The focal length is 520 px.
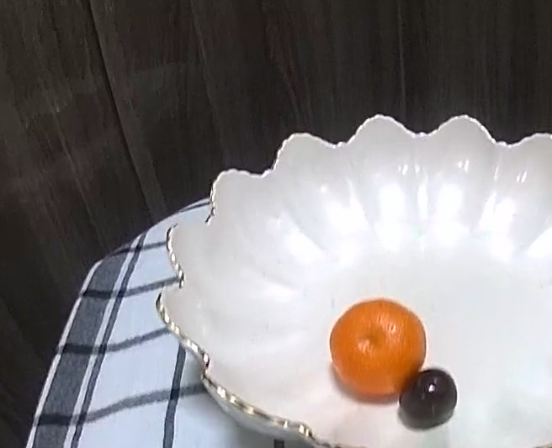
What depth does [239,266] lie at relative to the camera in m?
0.31

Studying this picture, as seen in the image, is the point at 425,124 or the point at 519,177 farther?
the point at 425,124

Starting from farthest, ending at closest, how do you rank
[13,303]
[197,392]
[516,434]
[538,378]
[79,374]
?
[13,303] → [79,374] → [197,392] → [538,378] → [516,434]

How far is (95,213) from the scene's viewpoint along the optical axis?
52.3cm

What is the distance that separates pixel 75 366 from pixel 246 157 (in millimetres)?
378

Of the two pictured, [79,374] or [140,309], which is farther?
[140,309]

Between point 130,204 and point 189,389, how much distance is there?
31.4 centimetres

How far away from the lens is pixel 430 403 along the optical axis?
8.27 inches

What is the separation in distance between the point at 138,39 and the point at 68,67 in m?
0.08

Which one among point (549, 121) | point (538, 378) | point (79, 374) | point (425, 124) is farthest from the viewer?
point (425, 124)

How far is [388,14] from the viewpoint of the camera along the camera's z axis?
703 millimetres

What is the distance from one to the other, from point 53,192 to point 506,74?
55.8cm

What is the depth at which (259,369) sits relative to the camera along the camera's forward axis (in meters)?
0.25

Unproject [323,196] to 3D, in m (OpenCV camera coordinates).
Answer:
(0.032, -0.019, 0.358)

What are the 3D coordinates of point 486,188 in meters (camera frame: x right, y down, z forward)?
(0.146, -0.030, 0.346)

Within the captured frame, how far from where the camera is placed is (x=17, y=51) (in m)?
0.41

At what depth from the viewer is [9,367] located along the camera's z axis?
0.49m

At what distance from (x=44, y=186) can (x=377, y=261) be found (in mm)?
334

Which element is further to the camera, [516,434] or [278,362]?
[278,362]

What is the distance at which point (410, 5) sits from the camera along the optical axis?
27.48 inches

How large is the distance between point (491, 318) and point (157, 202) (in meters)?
0.40

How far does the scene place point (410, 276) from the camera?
0.32 metres

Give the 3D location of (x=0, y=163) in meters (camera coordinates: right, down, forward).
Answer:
(-0.259, -0.072, 0.437)
